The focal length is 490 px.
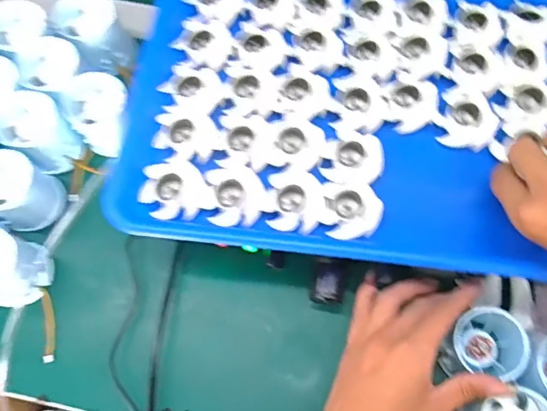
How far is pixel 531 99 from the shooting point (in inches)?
14.40

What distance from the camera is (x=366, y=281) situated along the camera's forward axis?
368mm

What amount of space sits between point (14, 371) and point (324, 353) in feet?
0.81

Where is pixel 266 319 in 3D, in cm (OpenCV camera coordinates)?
(-0.5, 9.6, 40.4)

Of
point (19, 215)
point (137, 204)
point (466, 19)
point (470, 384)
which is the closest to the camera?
point (470, 384)

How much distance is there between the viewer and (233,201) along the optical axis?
1.174 feet

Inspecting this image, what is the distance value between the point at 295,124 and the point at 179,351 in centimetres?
20.3

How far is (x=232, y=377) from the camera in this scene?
39.3 centimetres

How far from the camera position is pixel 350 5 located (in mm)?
411

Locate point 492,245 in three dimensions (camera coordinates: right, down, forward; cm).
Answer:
(15.6, 2.9, 33.5)

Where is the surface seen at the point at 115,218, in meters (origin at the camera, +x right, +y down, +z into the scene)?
(-0.108, 0.010, 0.347)

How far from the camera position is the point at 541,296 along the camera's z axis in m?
0.38

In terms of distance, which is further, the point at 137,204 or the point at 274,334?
the point at 274,334

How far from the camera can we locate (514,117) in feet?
1.19

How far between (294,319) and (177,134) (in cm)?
17.3

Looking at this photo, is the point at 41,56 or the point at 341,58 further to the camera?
the point at 41,56

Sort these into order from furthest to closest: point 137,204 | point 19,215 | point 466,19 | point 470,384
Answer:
point 19,215 → point 466,19 → point 137,204 → point 470,384

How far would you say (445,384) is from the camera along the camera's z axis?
0.31 meters

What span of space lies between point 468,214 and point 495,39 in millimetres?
146

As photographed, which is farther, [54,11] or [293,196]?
[54,11]

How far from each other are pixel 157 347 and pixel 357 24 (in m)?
0.31

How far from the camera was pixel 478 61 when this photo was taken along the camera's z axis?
14.85 inches

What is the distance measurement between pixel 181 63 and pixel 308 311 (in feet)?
0.74
